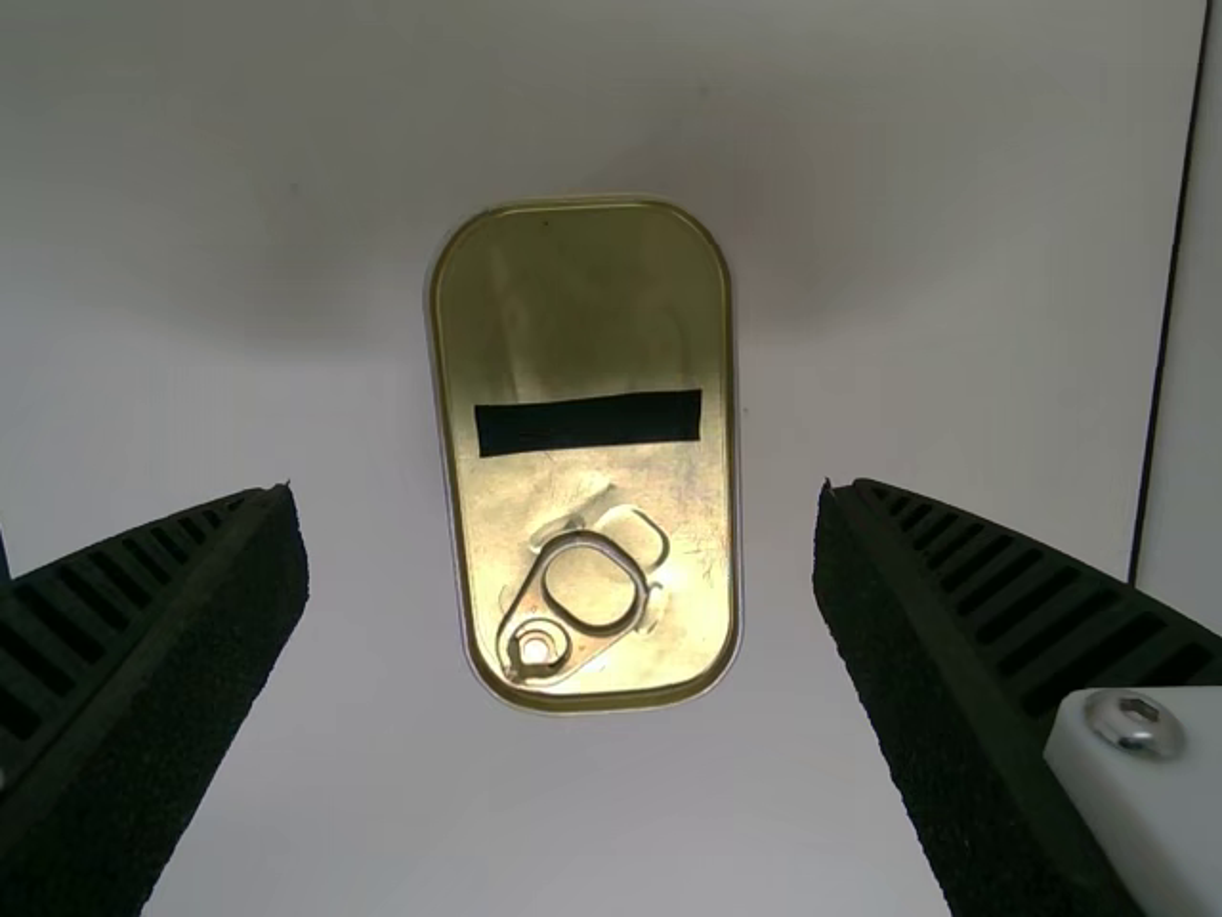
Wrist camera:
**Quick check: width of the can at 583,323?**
Probably around 2.3 inches.

